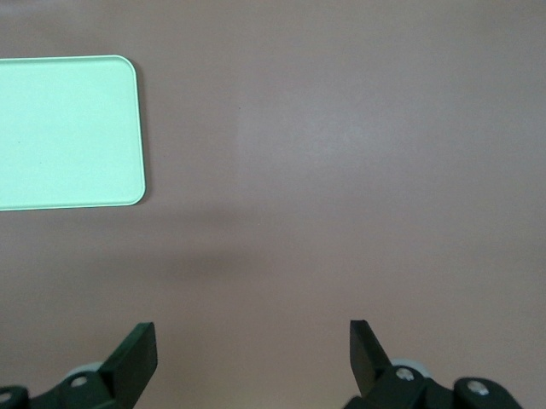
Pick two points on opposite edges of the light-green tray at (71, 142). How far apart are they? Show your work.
True span ≈ 26.6 cm
Edges: (67, 57), (72, 206)
Span in the image = sqrt((72 - 67)^2 + (206 - 57)^2) = 149 px
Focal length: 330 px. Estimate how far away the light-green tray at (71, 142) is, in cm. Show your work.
Depth = focal length * true span / span in the image = 330 * 26.6 / 149 = 58.9 cm
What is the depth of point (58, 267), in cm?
62.7
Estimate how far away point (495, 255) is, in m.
0.632
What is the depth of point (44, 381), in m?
0.654
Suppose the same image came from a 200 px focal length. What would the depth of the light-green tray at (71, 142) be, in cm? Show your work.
Depth = focal length * true span / span in the image = 200 * 26.6 / 149 = 35.7 cm
